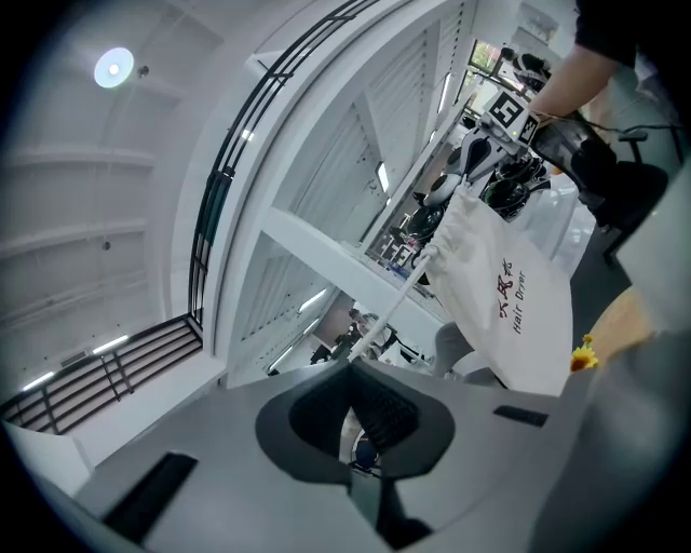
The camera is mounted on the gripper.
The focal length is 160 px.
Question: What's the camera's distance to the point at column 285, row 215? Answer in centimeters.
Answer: Around 115.7 cm.

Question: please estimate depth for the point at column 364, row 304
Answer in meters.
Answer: Around 1.141 m.

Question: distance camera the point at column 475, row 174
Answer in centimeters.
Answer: Around 25.1 cm.

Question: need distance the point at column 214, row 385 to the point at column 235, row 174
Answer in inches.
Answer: Around 139.2 in.

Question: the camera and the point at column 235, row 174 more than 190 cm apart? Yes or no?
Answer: No.

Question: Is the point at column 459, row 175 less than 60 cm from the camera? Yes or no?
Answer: No.

